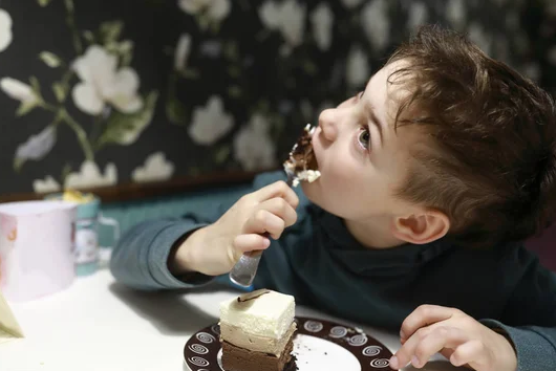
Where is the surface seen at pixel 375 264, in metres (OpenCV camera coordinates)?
(0.15, 0.12, 0.88)

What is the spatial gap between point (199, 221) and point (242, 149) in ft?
1.23

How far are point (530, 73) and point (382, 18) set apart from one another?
0.78 metres

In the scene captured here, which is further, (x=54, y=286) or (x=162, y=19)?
(x=162, y=19)

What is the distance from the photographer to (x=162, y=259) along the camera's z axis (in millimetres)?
850

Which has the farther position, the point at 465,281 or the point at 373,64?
the point at 373,64

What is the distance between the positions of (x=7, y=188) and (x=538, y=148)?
88cm

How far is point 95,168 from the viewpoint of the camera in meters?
1.13

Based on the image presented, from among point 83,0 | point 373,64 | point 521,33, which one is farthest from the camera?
point 521,33

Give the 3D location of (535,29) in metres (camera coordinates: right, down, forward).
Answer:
(0.95, -0.57, 2.10)

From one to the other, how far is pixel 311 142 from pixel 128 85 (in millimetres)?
471

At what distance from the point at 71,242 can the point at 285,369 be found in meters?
0.47

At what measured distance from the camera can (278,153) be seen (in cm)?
144

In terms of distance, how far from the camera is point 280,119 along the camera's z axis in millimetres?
1426

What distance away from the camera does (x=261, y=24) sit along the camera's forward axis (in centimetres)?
134

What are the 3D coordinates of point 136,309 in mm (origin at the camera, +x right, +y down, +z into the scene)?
(-226, 199, 899)

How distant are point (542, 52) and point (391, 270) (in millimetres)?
1548

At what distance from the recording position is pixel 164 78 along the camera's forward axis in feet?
3.91

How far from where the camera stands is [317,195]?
843mm

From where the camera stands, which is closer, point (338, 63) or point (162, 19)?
point (162, 19)

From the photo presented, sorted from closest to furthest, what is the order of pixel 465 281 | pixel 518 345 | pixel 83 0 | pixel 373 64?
1. pixel 518 345
2. pixel 465 281
3. pixel 83 0
4. pixel 373 64

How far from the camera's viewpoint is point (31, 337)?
774 millimetres

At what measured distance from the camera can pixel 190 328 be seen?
33.1 inches
